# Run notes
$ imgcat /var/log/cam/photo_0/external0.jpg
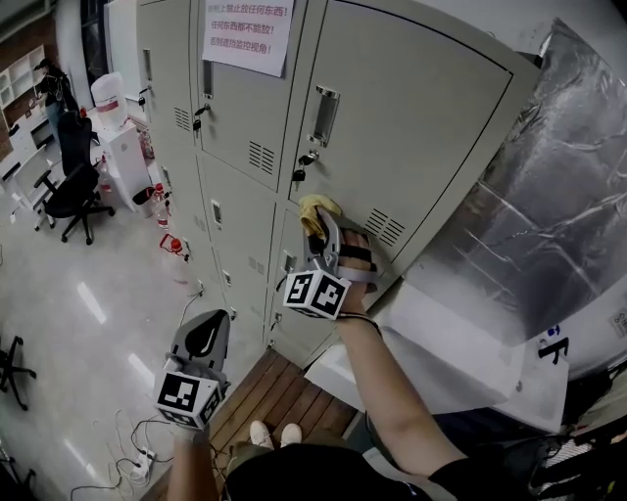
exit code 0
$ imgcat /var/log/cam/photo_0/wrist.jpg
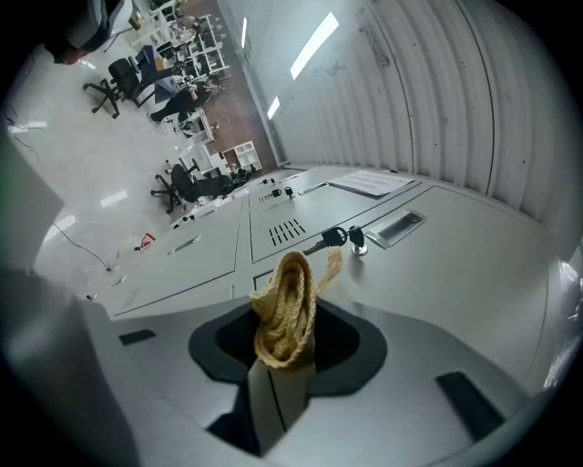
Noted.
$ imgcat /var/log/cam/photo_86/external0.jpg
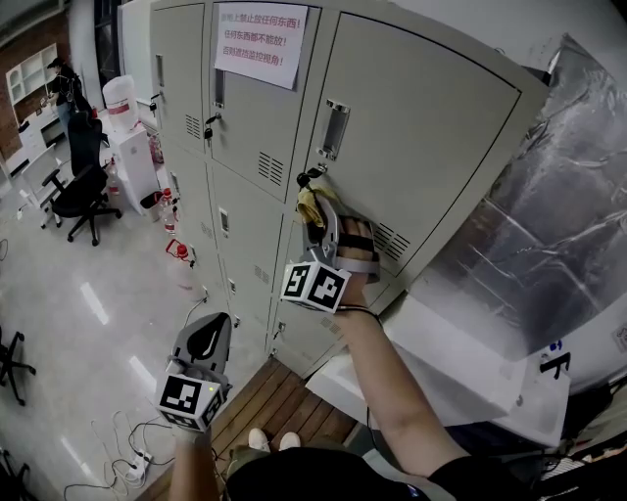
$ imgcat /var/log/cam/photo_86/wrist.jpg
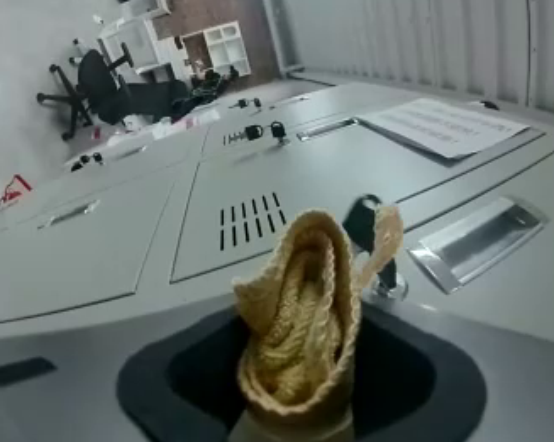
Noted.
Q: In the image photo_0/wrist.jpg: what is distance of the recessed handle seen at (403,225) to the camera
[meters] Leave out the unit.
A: 0.171
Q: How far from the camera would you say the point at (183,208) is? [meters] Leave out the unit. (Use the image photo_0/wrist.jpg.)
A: 2.004
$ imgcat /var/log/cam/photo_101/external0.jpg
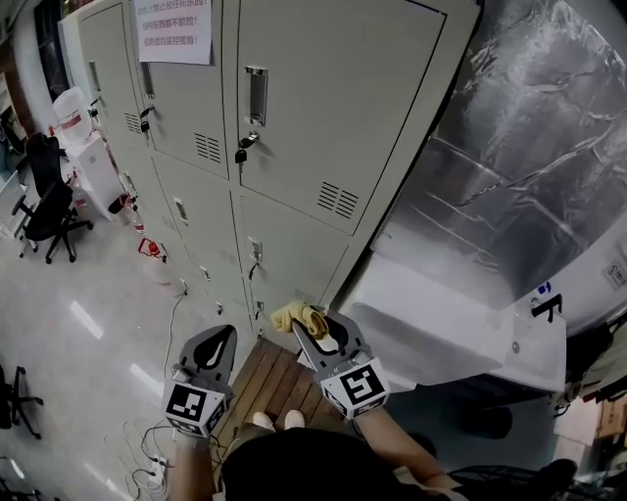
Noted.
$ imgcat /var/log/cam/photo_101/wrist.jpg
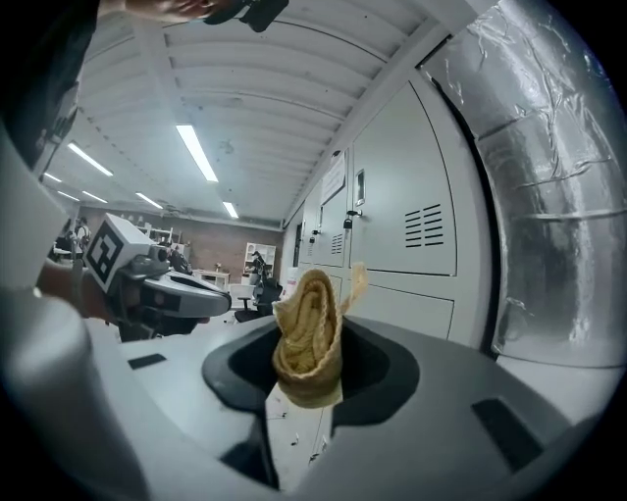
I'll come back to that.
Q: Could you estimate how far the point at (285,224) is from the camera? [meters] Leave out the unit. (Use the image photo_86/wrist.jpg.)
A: 0.219
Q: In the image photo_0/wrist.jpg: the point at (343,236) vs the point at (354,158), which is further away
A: point at (354,158)
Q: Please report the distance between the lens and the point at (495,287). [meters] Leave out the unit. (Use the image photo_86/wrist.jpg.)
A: 0.116
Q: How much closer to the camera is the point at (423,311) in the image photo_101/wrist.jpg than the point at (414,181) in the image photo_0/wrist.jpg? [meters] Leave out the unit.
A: 0.087
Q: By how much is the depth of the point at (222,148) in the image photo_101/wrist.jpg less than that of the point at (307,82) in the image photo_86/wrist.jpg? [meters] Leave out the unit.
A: 2.578
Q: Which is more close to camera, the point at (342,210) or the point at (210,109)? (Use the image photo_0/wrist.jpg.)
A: point at (342,210)
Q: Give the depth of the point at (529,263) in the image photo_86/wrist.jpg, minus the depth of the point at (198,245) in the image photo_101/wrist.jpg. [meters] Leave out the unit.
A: -4.411
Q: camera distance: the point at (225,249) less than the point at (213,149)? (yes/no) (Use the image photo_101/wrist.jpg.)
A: no
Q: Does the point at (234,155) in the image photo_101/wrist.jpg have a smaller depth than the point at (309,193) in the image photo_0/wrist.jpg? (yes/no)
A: no
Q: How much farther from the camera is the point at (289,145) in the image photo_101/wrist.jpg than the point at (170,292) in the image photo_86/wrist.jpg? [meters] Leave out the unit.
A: 1.515
